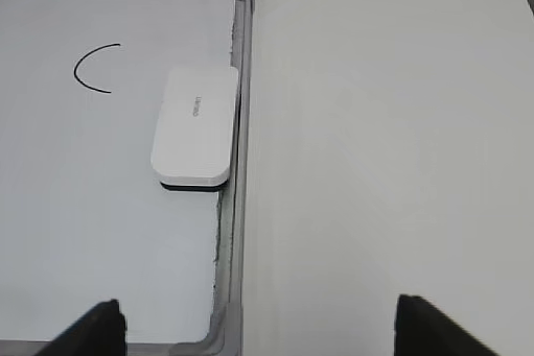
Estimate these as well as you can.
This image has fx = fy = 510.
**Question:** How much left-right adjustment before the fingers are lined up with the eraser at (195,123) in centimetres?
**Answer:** Left 4.3 centimeters

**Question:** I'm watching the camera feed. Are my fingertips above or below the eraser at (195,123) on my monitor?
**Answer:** Below

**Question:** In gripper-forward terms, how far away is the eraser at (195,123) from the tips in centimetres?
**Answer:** About 29.6 centimeters

